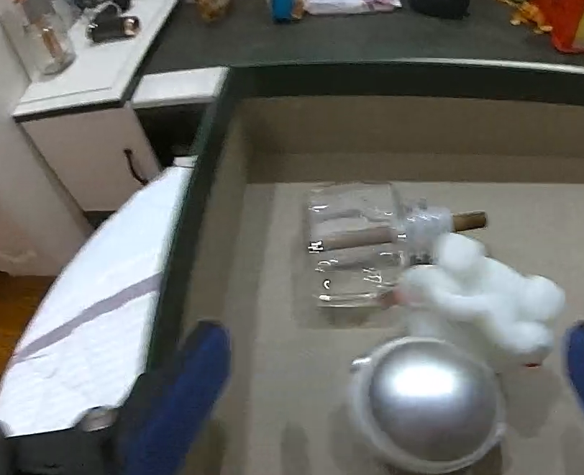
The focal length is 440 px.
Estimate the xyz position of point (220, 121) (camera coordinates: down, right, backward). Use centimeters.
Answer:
(-4.6, -3.0, -17.4)

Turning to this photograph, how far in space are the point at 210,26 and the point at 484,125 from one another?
2.753ft

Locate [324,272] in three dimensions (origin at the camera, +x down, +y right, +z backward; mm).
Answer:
(14, 12, -176)

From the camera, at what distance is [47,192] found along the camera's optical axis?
3.109ft

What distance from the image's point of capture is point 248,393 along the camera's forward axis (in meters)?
0.164

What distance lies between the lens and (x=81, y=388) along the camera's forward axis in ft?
0.572

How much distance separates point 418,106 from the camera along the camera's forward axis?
0.597 feet

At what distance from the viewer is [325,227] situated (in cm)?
16.9

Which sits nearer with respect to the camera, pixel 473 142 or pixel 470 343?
pixel 470 343

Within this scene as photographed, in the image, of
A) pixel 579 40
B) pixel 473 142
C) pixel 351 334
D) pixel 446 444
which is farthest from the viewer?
pixel 579 40

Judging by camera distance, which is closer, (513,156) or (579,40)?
(513,156)

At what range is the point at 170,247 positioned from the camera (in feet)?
0.454

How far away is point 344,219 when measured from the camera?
16.8 cm

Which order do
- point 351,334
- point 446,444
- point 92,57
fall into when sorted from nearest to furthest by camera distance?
point 446,444, point 351,334, point 92,57

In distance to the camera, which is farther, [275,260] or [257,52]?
[257,52]

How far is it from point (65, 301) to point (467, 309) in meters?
0.184

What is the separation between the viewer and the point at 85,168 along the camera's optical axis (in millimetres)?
931

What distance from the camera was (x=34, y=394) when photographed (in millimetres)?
175

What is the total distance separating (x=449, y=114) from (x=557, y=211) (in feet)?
0.229

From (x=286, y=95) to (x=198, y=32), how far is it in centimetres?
80.2

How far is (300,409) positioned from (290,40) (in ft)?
2.577

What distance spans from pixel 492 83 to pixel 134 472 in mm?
186

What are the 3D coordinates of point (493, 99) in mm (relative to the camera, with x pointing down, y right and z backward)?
(-61, 87, -173)
